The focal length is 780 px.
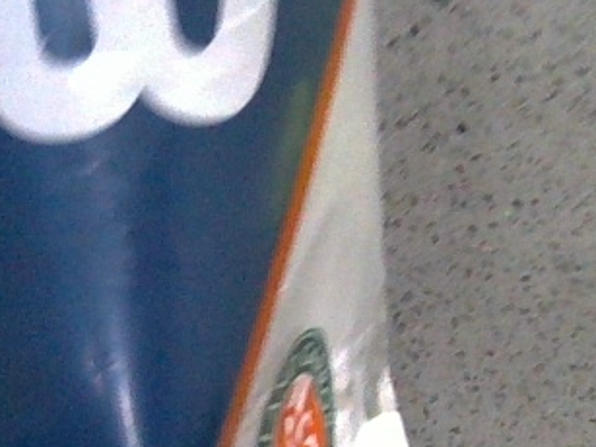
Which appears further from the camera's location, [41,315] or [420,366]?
[420,366]

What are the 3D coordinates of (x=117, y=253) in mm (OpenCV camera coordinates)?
(-19, 3, 80)

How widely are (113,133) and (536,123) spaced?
13.7 cm

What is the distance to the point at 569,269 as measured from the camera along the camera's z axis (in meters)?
0.198

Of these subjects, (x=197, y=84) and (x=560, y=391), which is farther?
(x=560, y=391)

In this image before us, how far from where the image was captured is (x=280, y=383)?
9.6cm

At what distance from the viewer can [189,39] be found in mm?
86

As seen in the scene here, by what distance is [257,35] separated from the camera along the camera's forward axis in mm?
92

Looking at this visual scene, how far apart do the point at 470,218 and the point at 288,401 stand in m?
0.096

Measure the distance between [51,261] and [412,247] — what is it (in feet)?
0.353

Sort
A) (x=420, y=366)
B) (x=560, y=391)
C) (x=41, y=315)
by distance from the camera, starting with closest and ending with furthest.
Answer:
(x=41, y=315)
(x=420, y=366)
(x=560, y=391)

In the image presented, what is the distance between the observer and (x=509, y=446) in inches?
7.33

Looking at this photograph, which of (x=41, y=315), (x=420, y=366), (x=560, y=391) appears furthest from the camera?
(x=560, y=391)

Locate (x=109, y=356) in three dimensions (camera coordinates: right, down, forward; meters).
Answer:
(-0.020, 0.014, 0.078)

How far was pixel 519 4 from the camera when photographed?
0.632 feet

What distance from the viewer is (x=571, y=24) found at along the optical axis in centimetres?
20.2

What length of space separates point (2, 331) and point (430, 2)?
0.428 feet

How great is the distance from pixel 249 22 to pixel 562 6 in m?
0.131

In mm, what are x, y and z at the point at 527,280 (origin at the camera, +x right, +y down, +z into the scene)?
(53, 14, 191)

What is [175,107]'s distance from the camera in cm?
8.4

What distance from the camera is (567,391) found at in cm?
19.7
